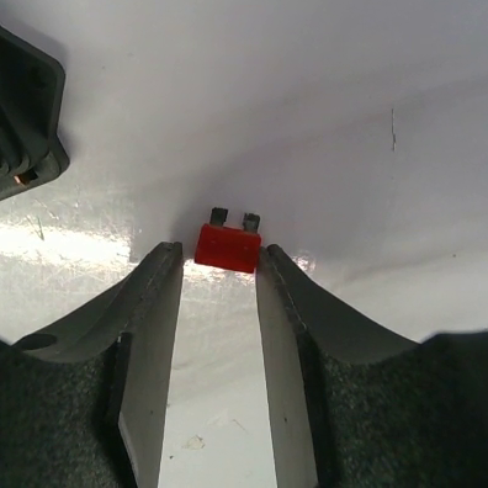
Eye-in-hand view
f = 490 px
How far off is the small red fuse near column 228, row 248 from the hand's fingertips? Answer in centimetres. 0.8
